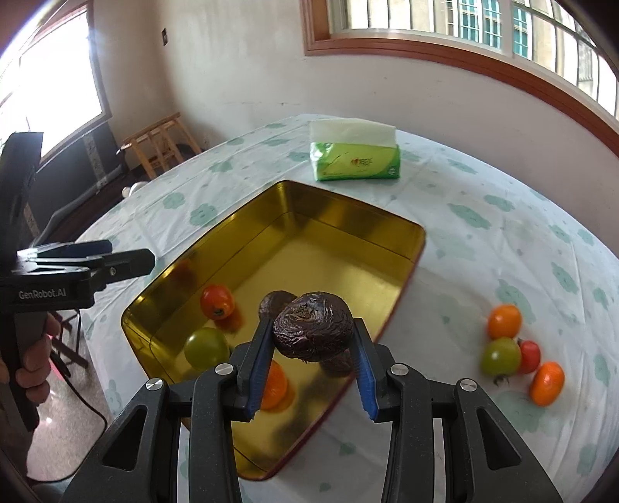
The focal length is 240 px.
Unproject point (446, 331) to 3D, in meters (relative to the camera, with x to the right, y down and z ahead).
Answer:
(0.121, 0.062, 0.180)

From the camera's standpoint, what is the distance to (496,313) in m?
0.161

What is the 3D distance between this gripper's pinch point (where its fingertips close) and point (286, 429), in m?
0.088

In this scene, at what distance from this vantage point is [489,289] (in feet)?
0.660

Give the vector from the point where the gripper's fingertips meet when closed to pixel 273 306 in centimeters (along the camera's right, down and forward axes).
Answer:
(-2.9, -0.3, 5.0)

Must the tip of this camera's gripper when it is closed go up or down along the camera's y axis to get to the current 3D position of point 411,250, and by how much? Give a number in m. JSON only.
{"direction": "up", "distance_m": 0.048}

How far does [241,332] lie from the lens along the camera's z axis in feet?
0.648

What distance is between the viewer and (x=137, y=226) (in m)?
0.328

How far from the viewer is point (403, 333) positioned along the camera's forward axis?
7.31 inches

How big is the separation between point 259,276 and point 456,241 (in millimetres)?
232

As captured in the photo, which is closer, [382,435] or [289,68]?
[382,435]

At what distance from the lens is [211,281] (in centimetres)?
23.7

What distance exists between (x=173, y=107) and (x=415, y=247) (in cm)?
293.3

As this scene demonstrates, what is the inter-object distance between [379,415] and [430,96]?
0.834 meters

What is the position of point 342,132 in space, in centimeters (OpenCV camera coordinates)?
(4.7, -19.2, 31.3)

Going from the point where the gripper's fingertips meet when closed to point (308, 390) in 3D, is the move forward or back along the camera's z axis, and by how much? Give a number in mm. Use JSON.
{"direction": "forward", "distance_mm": 32}

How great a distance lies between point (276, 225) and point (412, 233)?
0.158 metres

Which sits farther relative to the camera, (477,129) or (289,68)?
(289,68)

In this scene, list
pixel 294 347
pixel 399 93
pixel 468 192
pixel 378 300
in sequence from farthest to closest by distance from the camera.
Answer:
pixel 399 93, pixel 468 192, pixel 378 300, pixel 294 347

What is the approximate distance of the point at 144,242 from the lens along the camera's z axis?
29.8cm

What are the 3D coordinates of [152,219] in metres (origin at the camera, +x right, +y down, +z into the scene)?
(-0.269, -0.073, 0.337)

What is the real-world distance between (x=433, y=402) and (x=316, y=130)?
1.166ft

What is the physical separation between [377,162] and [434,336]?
0.257 meters

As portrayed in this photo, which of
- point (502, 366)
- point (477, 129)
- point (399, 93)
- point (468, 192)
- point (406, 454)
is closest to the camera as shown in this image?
point (406, 454)

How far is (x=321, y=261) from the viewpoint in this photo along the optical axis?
24.4 centimetres

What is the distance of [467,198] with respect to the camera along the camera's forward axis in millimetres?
311

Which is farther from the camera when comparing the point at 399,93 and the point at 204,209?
the point at 399,93
